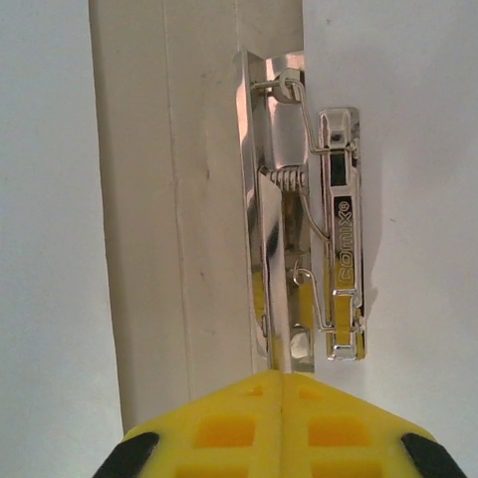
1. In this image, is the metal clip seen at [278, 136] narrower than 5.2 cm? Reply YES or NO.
YES
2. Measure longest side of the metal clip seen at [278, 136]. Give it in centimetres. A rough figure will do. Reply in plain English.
The maximum extent of the metal clip seen at [278, 136] is roughly 8 cm.
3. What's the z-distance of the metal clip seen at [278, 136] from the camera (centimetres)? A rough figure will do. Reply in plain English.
From where the picture was taken, the metal clip seen at [278, 136] is about 10 cm away.
